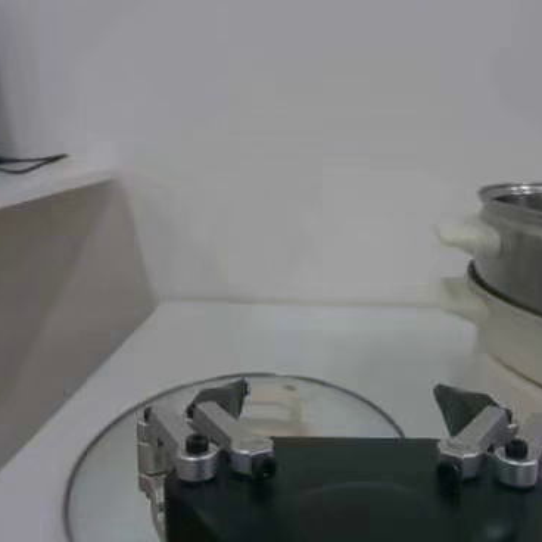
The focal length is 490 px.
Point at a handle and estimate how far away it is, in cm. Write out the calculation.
Pixel: (472, 236)
Endpoints: (439, 238), (498, 234)
Size in the image = √((498 - 439)² + (238 - 234)²) = 59 px
Real size ≈ 4.5 cm
Depth = focal length · real size / size in the image = 490 · 4.5 / 59 = 37.4 cm
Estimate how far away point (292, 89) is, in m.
0.694
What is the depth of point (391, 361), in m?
0.593
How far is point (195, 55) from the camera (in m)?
0.684
